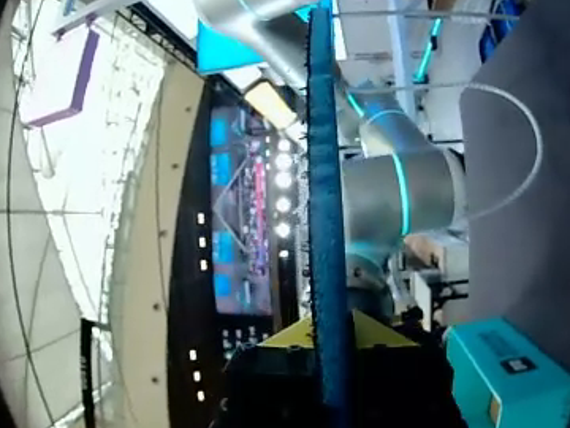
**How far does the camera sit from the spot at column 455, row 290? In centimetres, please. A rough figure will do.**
214 centimetres

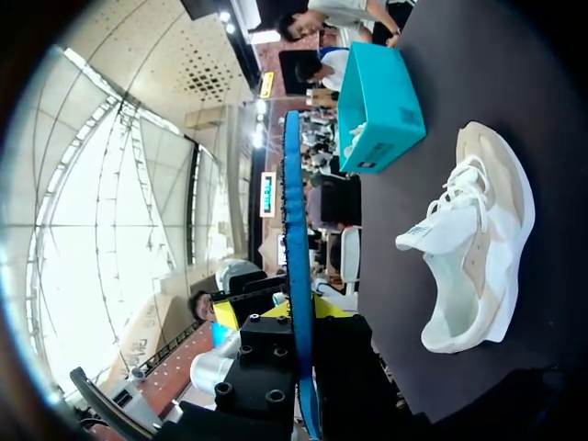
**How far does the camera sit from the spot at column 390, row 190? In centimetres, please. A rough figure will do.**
56 centimetres

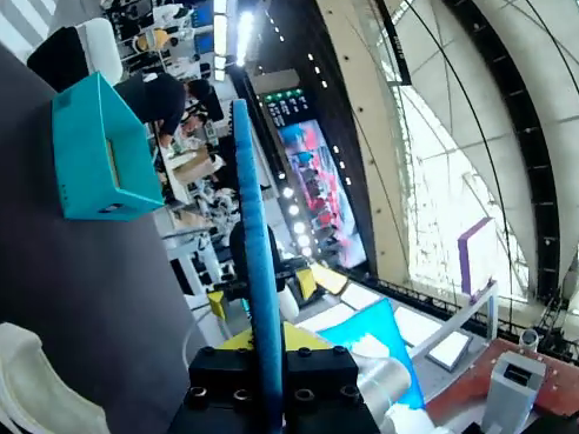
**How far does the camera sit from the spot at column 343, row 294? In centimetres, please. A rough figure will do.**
547 centimetres

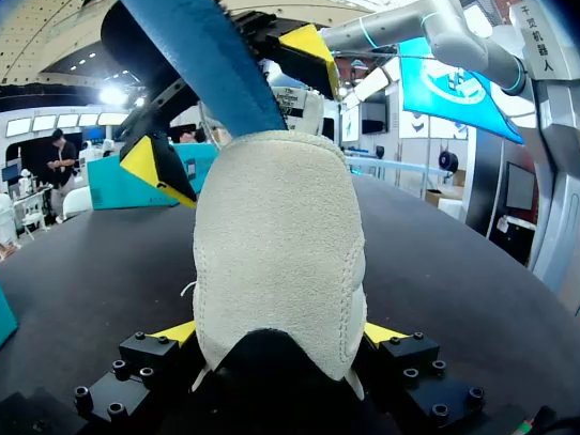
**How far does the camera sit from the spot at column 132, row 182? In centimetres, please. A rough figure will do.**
44 centimetres

